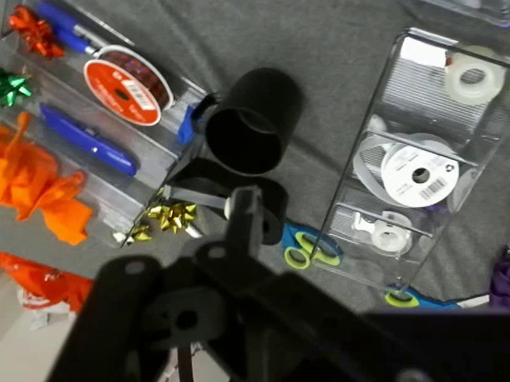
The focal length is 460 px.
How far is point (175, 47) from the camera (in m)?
0.532
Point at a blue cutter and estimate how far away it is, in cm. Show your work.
Position in the image: (88, 139)
Edge pixels: (40, 111), (136, 170)
Size in pixels = sqrt((136 - 40)**2 + (170 - 111)**2) = 113 px
Actual size ~ 13.6 cm
Distance from the camera = focal length * actual size / size in pixels = 460 * 13.6 / 113 = 55.4 cm
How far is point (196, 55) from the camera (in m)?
0.531
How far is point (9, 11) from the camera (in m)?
0.544
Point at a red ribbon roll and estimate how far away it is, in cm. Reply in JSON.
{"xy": [123, 93], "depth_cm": 52.4}
